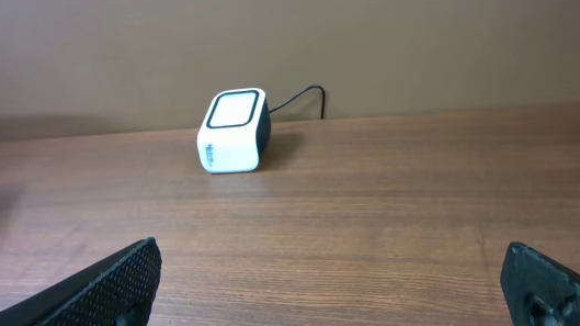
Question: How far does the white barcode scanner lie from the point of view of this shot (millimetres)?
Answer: The white barcode scanner sits 504 millimetres from the camera.

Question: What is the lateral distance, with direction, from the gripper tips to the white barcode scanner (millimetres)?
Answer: To line the gripper up with the white barcode scanner, it needs to move 137 millimetres to the left.

